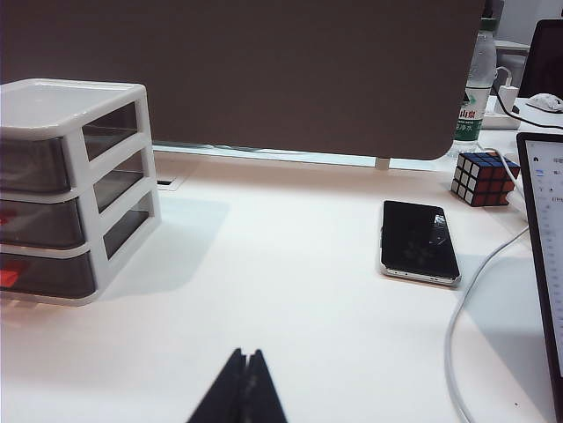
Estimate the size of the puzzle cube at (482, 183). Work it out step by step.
Actual size ≈ 7.8 cm
Edges: (482, 152), (482, 206)
Apparent size = 206 - 152 = 54 px
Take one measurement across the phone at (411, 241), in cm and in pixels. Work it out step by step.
Actual size ≈ 7.7 cm
Edges: (381, 238), (453, 247)
Apparent size = √((453 - 381)² + (247 - 238)²) = 73 px
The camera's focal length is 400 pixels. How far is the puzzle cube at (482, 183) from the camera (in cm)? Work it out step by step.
Distance from the camera = focal length · actual size / apparent size = 400 · 7.8 / 54 = 57.8 cm
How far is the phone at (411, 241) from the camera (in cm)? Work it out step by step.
Distance from the camera = focal length · actual size / apparent size = 400 · 7.7 / 73 = 42.2 cm
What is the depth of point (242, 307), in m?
0.358
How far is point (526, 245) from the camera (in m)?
0.471
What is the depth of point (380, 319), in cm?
35.2
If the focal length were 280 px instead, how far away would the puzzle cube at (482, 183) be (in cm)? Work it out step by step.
Distance from the camera = focal length · actual size / apparent size = 280 · 7.8 / 54 = 40.4 cm
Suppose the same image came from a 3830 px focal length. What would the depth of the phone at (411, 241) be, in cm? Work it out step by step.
Distance from the camera = focal length · actual size / apparent size = 3830 · 7.7 / 73 = 404.0 cm
